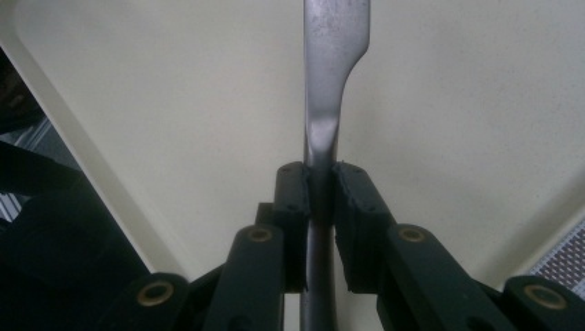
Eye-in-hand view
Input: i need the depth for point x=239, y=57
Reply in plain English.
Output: I'd say 17.5 centimetres.
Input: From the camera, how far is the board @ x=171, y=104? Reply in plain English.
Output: Roughly 18.5 centimetres.
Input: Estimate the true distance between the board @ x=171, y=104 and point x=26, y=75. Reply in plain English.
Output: Roughly 13.3 centimetres in a straight line.
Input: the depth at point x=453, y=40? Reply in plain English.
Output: Approximately 14.0 centimetres.
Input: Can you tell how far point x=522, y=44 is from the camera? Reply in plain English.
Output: Close to 13.1 centimetres.
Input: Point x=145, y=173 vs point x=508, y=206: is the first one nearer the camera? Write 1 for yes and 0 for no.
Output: 0
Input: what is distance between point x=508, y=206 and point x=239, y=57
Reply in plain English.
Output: Roughly 15.3 centimetres in a straight line.
